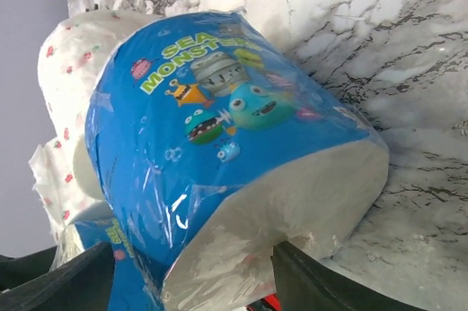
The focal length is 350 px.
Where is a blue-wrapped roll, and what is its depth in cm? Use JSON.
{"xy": [225, 155], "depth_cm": 10.9}
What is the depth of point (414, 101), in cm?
14.3
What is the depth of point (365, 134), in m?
0.118
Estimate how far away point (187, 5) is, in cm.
27.6
